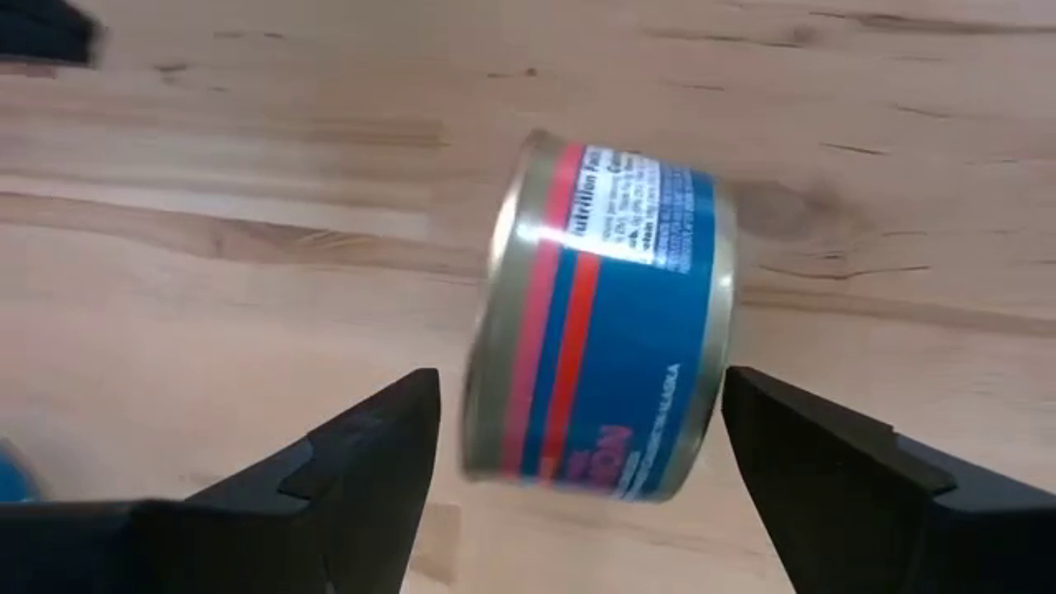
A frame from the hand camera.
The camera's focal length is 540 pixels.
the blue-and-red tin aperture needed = 42 mm
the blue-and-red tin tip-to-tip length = 68 mm
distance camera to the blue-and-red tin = 91 mm
